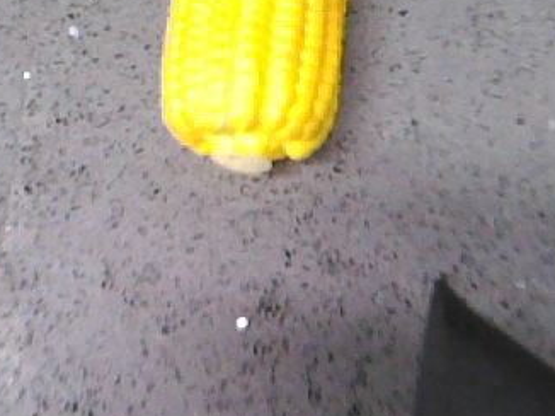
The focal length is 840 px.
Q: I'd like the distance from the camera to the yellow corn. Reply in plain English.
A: Depth: 8.8 in.
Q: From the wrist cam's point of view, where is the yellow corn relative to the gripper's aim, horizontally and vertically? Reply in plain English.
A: Correction is 0.8 in right and 0.9 in up.
